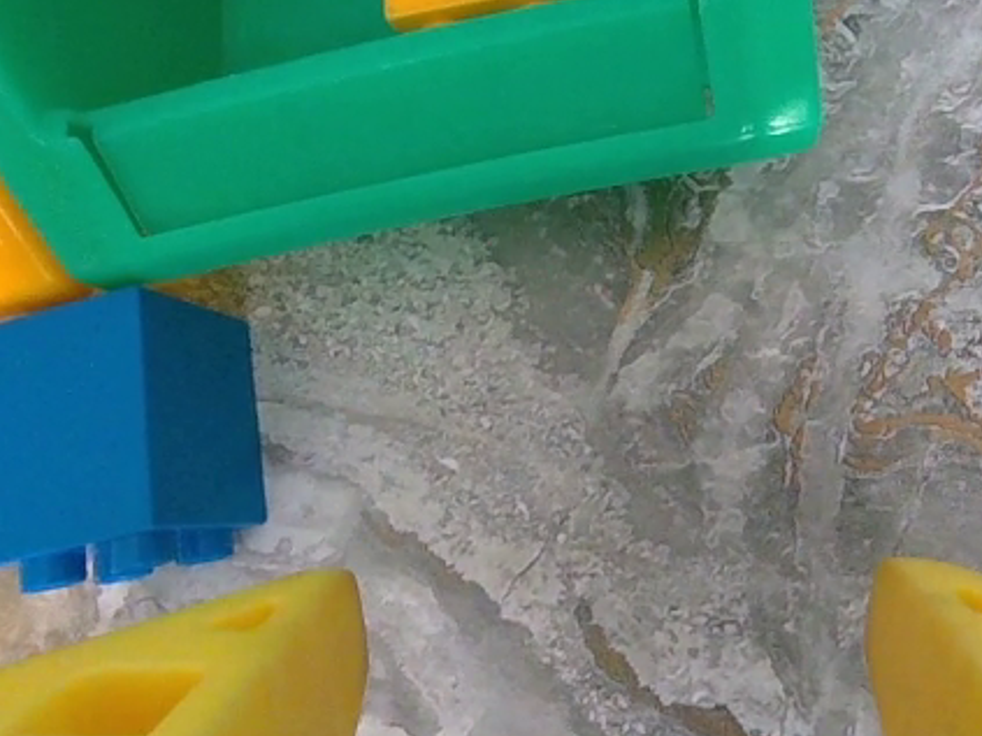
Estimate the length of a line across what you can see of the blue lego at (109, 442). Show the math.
Actual size: about 4.4 cm
Opposite edges: (94, 297), (124, 579)
Size in the image = sqrt((124 - 94)^2 + (579 - 297)^2) = 284 px
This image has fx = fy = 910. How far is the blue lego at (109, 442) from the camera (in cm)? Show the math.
Depth = focal length * actual size / size in the image = 910 * 4.4 / 284 = 14.1 cm
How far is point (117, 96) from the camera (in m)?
0.15
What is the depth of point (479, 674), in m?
0.15
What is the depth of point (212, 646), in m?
0.07
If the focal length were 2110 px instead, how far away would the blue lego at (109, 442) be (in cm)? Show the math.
Depth = focal length * actual size / size in the image = 2110 * 4.4 / 284 = 32.7 cm
